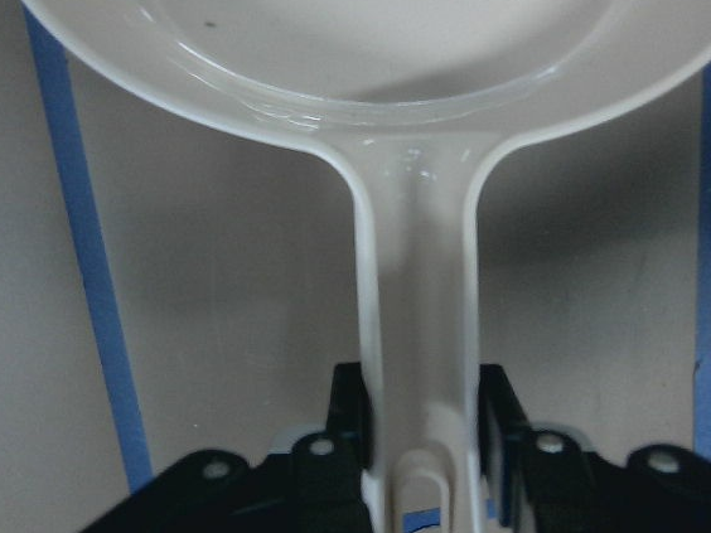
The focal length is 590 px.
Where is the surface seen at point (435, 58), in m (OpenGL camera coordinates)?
(0.026, 0.067, -0.188)

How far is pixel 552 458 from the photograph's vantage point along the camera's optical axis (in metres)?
0.105

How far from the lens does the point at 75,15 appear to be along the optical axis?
14.3 cm

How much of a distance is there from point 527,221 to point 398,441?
0.378 feet

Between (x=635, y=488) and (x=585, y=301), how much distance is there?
0.146m

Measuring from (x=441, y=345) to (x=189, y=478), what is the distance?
72 millimetres

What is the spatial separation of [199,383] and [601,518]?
0.177m

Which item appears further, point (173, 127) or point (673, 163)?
point (673, 163)

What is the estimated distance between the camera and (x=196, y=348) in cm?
22.8

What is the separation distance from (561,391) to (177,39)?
19.8 centimetres

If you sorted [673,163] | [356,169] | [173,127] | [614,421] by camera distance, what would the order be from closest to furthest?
1. [356,169]
2. [173,127]
3. [673,163]
4. [614,421]

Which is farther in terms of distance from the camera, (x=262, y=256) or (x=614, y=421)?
(x=614, y=421)

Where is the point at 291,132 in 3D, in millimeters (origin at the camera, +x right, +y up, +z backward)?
(-16, 34, -148)

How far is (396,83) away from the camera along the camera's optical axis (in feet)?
0.617

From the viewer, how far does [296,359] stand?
0.233 m

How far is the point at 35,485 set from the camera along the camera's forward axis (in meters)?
0.234

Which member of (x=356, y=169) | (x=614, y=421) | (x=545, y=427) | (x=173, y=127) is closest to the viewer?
(x=545, y=427)

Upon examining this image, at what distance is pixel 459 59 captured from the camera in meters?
0.187

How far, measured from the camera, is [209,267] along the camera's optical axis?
8.71 inches

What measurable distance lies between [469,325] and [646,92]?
0.233 ft

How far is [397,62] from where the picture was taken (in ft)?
0.617

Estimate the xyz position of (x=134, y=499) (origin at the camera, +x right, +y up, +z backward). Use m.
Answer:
(-0.036, -0.038, -0.097)

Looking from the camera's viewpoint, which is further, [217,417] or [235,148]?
[217,417]
